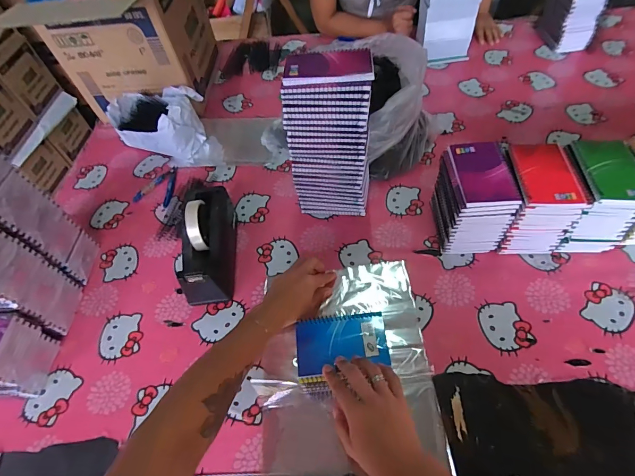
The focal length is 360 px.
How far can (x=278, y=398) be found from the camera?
1.776 ft

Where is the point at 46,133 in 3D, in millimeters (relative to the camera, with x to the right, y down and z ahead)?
(-1465, -569, 1986)

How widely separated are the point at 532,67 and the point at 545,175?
2.043 ft

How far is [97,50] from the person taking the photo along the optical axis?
85.3 cm

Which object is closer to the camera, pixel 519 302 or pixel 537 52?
pixel 519 302

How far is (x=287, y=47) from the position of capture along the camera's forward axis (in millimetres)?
1181

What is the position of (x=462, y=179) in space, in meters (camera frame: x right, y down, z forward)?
(0.227, -0.090, 0.548)

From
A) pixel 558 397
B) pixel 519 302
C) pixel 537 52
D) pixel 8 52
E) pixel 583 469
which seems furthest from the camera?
pixel 8 52

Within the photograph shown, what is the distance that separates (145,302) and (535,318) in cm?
67.1

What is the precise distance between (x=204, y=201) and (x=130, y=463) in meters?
0.46

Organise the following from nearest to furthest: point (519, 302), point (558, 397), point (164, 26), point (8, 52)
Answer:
point (558, 397) < point (519, 302) < point (164, 26) < point (8, 52)

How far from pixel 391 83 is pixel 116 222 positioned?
26.92 inches

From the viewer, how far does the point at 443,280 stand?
2.038ft

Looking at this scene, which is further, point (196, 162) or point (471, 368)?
point (196, 162)

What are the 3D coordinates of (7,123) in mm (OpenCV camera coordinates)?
(-1526, -565, 1813)

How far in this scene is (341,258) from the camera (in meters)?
0.67

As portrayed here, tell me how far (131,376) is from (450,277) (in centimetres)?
55.7

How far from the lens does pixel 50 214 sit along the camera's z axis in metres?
0.64

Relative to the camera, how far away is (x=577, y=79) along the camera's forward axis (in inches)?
36.80

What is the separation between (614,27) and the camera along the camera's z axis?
106.1 cm

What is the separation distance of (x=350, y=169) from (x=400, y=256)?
18.5 cm

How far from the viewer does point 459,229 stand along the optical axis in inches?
22.76

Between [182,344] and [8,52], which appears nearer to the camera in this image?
[182,344]
